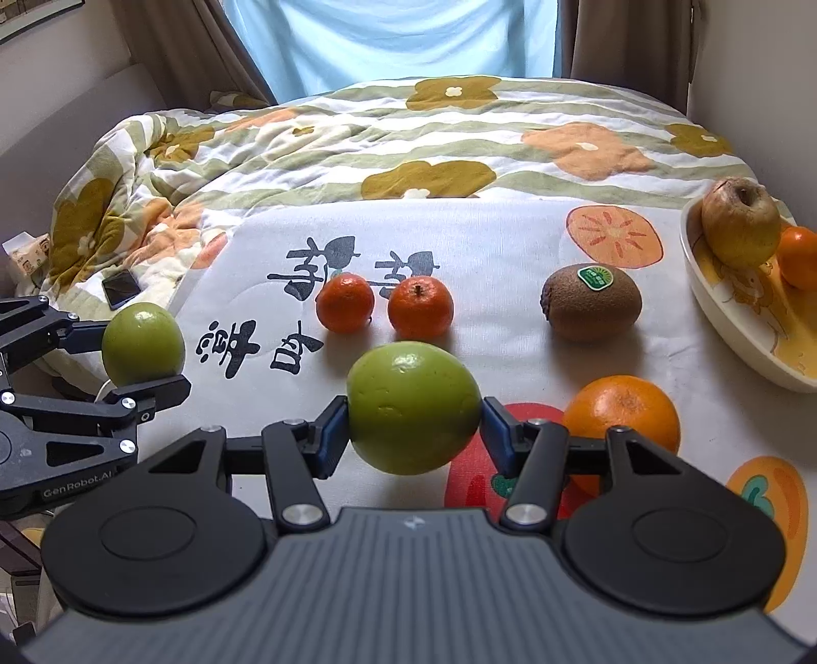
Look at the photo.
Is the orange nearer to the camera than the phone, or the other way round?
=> orange
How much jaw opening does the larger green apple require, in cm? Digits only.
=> 4.5
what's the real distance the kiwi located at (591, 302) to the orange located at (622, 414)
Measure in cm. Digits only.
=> 7.2
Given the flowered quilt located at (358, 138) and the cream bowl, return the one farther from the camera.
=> flowered quilt
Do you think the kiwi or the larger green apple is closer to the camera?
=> larger green apple
